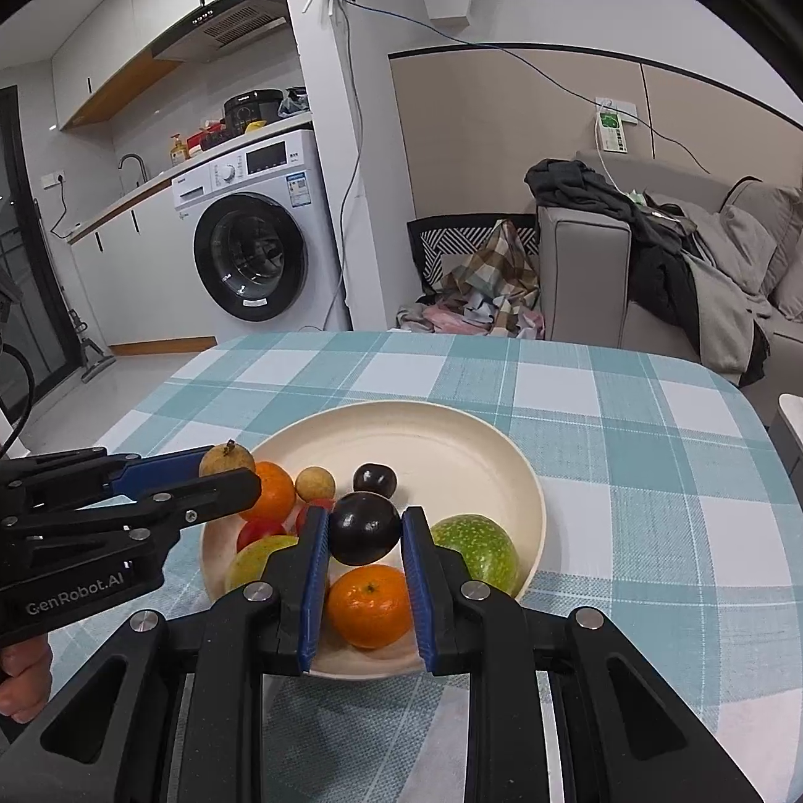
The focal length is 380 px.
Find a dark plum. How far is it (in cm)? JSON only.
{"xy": [362, 536], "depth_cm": 11.3}
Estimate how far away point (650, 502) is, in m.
0.191
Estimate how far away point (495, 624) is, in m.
0.067
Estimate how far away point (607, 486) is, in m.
0.211
